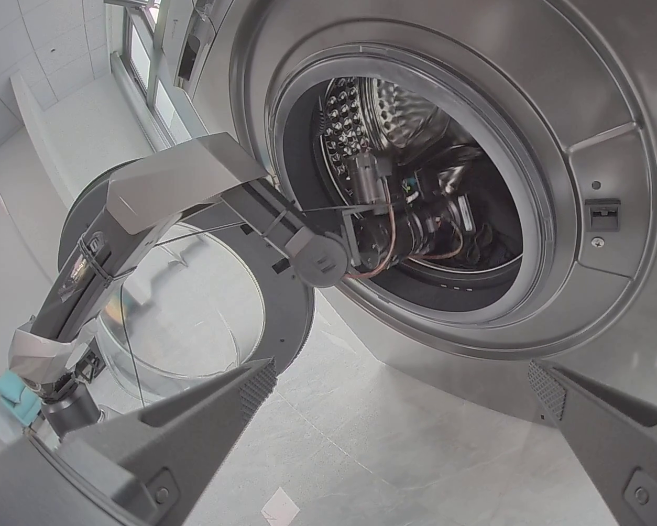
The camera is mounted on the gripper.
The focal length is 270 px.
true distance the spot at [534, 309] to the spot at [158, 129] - 4091 millimetres.
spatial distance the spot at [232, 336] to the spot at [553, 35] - 518 millimetres.
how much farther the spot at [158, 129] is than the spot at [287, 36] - 2877 millimetres.
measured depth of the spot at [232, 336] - 458 millimetres.
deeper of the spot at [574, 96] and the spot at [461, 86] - The spot at [461, 86].
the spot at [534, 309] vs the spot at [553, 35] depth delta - 128 millimetres.
